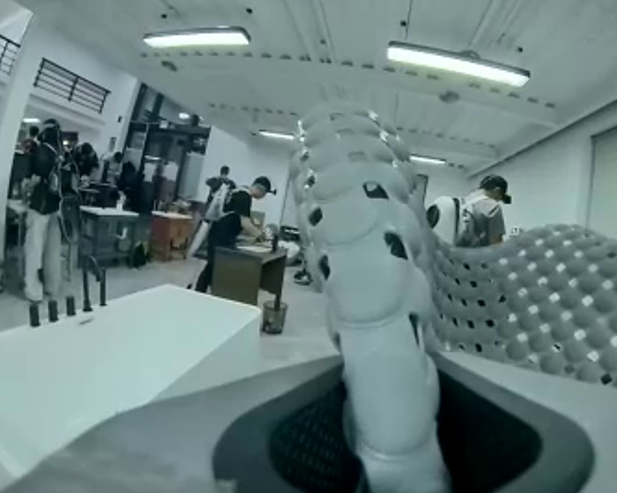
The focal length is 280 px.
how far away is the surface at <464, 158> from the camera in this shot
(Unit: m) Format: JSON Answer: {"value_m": 3.95}
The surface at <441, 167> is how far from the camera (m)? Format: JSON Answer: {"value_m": 4.29}
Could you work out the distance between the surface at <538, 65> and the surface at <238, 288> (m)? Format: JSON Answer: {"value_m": 3.44}
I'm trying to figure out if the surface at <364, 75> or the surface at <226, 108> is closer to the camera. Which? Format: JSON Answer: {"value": "surface at <364, 75>"}
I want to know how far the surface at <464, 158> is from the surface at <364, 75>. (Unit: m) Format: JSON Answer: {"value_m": 2.42}
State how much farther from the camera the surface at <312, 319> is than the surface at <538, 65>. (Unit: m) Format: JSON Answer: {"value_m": 1.60}
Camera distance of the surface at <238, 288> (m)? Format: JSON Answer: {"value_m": 2.65}
